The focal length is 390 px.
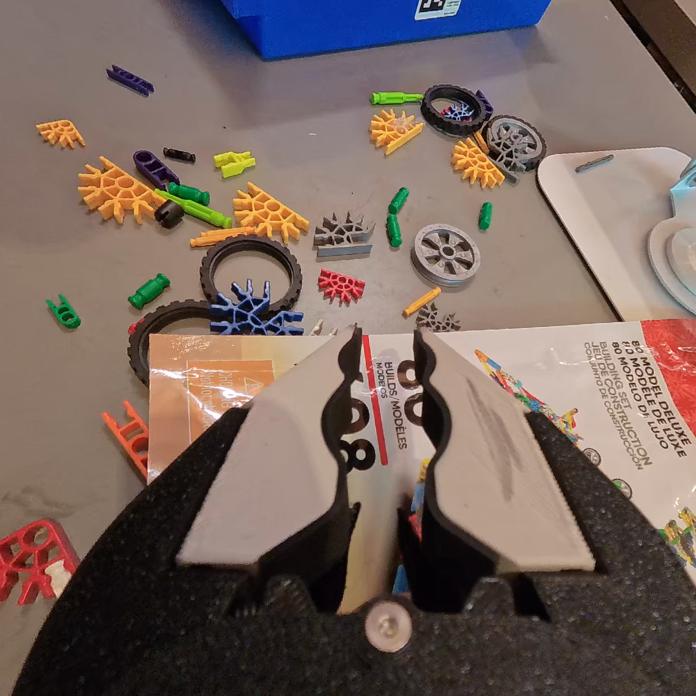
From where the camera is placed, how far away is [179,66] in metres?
0.254

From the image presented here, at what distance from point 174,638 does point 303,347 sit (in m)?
0.124

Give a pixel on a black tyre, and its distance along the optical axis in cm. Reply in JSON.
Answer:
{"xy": [249, 268], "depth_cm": 19.9}

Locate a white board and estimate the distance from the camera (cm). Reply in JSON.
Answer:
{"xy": [598, 210], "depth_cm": 25.6}

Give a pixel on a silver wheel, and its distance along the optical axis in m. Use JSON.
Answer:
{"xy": [445, 253], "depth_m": 0.219}

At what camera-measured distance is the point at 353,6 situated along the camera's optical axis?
0.264 meters

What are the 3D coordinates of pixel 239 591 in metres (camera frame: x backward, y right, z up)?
(-0.059, -0.016, -0.037)

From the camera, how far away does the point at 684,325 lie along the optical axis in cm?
21.4

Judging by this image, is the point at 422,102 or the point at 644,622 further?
the point at 422,102

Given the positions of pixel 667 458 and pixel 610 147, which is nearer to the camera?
pixel 667 458

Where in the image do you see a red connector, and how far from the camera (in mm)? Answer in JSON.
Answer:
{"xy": [341, 285], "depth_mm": 198}

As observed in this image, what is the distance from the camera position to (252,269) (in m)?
0.199

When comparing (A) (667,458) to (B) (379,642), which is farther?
(A) (667,458)

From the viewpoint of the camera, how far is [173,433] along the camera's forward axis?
0.145 metres

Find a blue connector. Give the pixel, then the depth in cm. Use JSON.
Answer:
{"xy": [252, 312], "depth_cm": 17.4}

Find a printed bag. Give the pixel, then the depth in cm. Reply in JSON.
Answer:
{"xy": [634, 413], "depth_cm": 18.3}

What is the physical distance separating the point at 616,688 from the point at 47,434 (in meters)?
0.179

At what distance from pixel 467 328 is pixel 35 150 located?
8.78 inches

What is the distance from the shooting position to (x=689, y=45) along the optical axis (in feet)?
1.328

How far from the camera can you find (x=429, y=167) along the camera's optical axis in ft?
0.827

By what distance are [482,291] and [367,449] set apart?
11.3 centimetres

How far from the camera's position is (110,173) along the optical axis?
204mm

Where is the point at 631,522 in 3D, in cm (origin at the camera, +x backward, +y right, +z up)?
(-6.2, 5.0, -3.1)
